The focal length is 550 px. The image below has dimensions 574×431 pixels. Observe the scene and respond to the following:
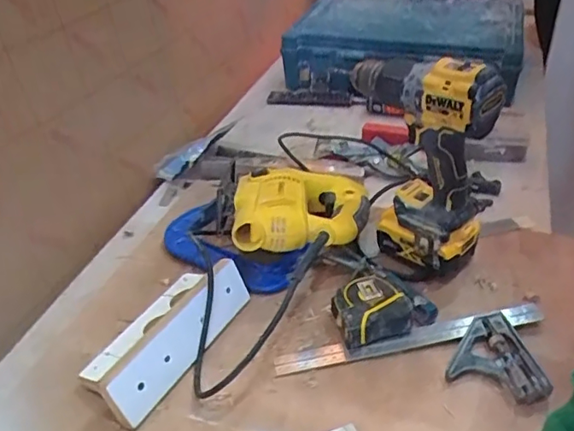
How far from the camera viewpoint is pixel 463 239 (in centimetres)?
67.4

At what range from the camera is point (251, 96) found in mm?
1300

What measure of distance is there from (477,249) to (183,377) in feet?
1.355

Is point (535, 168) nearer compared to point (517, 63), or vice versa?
point (535, 168)

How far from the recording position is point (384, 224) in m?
0.731

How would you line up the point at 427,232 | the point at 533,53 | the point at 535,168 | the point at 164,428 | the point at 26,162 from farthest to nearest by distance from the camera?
the point at 533,53, the point at 535,168, the point at 26,162, the point at 427,232, the point at 164,428

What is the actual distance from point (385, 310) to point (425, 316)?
59 millimetres

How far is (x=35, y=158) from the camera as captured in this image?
0.812 metres

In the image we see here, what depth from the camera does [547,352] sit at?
62.9 centimetres

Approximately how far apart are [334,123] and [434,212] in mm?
500

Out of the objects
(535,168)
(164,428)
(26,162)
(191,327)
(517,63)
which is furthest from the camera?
(517,63)

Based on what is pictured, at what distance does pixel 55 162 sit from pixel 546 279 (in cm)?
71.0

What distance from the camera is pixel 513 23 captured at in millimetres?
1160

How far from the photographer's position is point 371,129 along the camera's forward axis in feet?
3.406

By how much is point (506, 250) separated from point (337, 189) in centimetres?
24.2

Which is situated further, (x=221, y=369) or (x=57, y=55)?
(x=57, y=55)

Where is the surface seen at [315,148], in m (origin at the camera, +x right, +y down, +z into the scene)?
(0.054, -0.128, 1.050)

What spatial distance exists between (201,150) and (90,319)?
37.2cm

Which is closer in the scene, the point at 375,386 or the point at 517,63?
the point at 375,386

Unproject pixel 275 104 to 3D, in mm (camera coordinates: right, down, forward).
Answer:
(-26, -246, 1226)

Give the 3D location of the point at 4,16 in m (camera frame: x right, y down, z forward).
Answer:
(-0.322, -0.227, 0.630)

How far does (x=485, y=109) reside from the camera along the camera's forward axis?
571 millimetres

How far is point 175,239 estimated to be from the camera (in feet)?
2.559
